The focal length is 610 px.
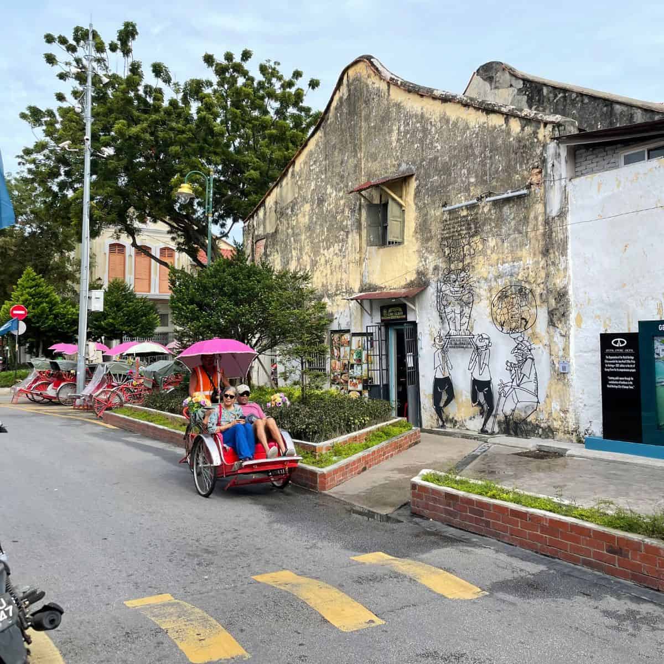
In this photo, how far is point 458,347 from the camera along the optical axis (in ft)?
43.7

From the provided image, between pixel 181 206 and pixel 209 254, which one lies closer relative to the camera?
pixel 209 254

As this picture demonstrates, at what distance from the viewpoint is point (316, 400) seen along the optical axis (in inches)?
511

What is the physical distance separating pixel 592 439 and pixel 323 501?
5.10 meters

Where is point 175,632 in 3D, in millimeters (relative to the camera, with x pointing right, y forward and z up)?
(-1086, 4246, -2083)

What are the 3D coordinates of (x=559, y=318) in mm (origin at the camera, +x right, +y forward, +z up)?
(4184, 11266, 239)

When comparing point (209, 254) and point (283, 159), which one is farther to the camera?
point (283, 159)

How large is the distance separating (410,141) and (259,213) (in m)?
7.89

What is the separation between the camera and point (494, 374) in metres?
12.5

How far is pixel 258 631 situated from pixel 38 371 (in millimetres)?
20295

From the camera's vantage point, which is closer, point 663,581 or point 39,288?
point 663,581

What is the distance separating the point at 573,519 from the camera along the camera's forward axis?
5.89m

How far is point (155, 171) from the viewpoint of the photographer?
83.1 feet

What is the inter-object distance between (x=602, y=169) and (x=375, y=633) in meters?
9.64

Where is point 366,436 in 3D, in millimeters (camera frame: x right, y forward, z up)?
(616, 10922, -1868)

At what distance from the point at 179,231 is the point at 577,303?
22.0m

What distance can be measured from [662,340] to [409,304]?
5.76 m

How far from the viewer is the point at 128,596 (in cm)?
490

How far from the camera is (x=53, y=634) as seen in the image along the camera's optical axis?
4211 mm

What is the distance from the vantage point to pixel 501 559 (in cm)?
589

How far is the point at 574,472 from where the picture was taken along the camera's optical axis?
8.80m

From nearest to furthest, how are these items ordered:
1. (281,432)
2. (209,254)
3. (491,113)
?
(281,432) < (491,113) < (209,254)

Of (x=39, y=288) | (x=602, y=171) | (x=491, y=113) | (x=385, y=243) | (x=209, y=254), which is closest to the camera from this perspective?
(x=602, y=171)
